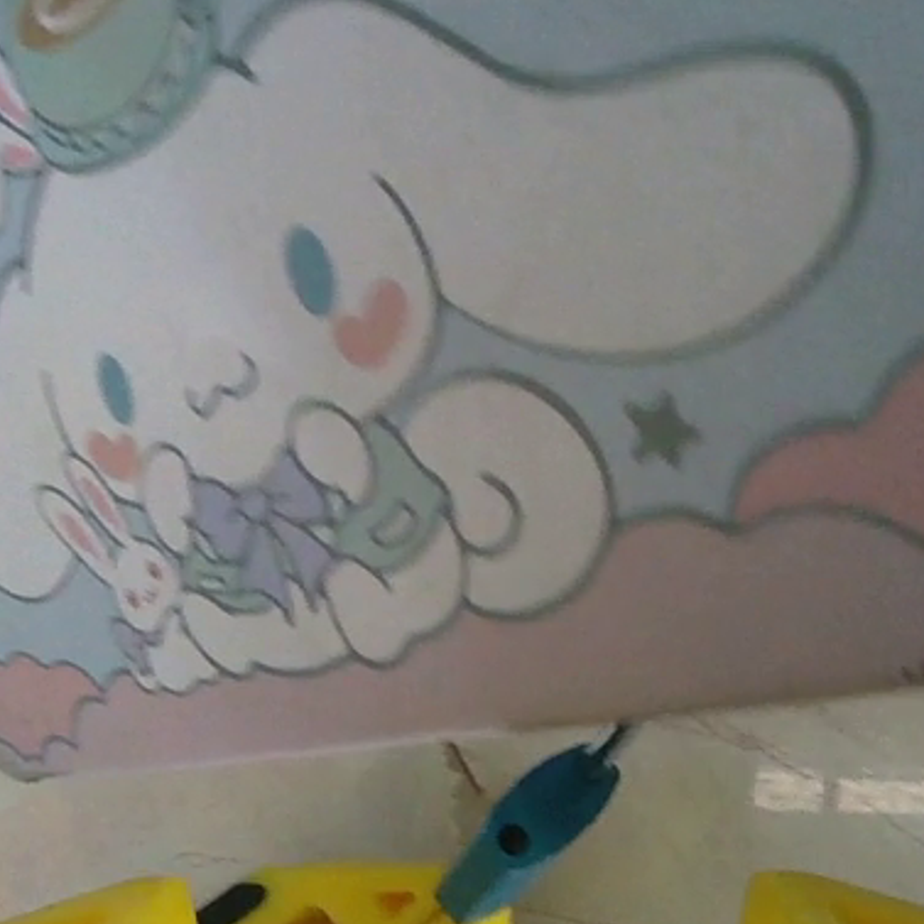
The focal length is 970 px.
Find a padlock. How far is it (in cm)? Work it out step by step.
Location: (528, 829)
Edge pixels: (509, 789), (566, 846)
Apparent size = sqrt((566 - 509)^2 + (846 - 789)^2) = 81 px
Actual size: about 1.1 cm
Depth = focal length * actual size / apparent size = 970 * 1.1 / 81 = 13.2 cm
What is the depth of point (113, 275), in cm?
10.7
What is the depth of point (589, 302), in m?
0.07
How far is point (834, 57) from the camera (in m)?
0.06
